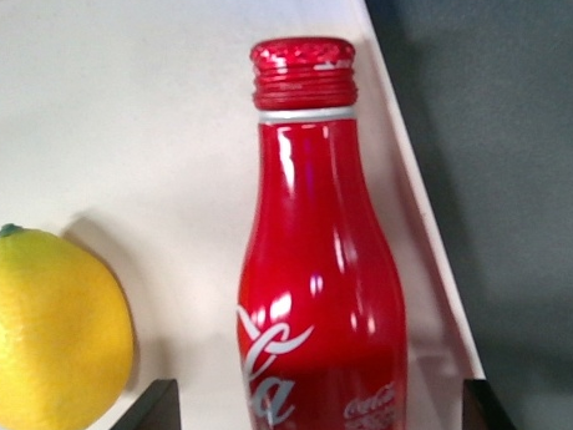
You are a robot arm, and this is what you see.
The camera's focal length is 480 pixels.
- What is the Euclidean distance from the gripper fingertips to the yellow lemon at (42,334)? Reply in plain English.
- Distance from the claw tips to the yellow lemon at (42,334) is estimated at 9.7 centimetres.
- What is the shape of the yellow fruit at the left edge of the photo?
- It is rounded, like a slightly oval ball.
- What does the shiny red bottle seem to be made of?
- Metal, probably aluminium
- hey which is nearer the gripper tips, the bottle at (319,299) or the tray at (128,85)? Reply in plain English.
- In the comparison of the bottle at (319,299) and the tray at (128,85), the gripper's nearest is the bottle.
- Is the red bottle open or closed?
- Closed, with its cap on
